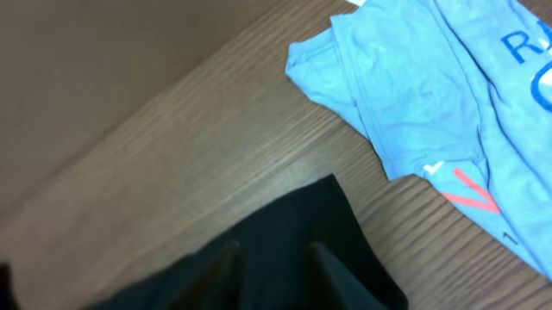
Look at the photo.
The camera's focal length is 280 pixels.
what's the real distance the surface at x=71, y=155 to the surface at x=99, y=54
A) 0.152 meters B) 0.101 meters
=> A) 0.152 meters
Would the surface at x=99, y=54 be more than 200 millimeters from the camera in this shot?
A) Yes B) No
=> A) Yes
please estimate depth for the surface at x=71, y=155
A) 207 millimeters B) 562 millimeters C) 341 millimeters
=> C) 341 millimeters
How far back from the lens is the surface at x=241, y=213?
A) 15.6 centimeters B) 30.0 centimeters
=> B) 30.0 centimeters
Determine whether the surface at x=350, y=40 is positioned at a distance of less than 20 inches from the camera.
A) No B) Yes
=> B) Yes
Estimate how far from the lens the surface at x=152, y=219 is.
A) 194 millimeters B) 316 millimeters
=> B) 316 millimeters
